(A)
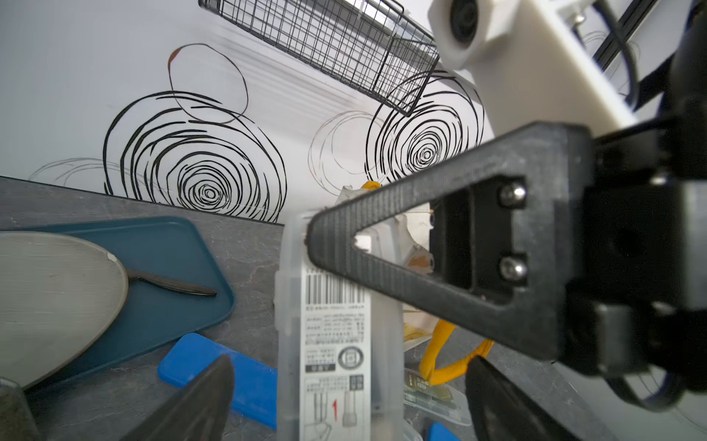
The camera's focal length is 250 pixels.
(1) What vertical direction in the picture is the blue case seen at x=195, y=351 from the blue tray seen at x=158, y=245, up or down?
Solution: Down
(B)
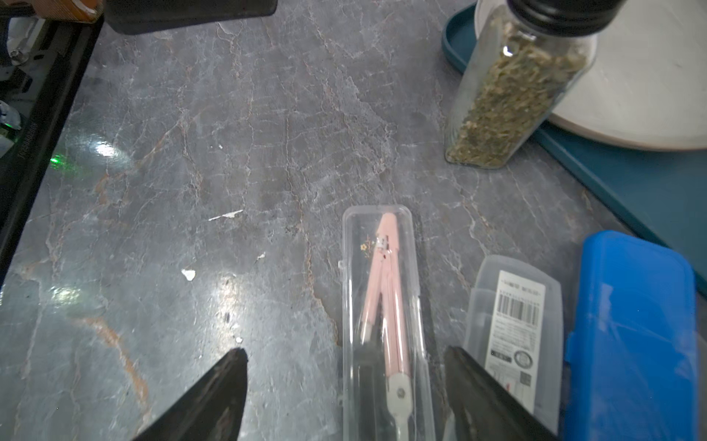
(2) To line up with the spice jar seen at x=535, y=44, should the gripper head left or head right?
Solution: Right
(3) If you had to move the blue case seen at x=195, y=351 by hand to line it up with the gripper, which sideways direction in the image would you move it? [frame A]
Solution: Right
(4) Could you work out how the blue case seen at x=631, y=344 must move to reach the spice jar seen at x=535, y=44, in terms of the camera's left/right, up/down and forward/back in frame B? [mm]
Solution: Left by 67 millimetres / up by 131 millimetres / back by 22 millimetres
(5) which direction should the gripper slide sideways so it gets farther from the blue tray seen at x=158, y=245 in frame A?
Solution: Right
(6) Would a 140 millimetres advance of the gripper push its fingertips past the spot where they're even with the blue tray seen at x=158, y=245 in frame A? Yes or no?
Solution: No
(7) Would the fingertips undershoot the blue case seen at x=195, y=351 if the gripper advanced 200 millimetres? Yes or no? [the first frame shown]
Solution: No
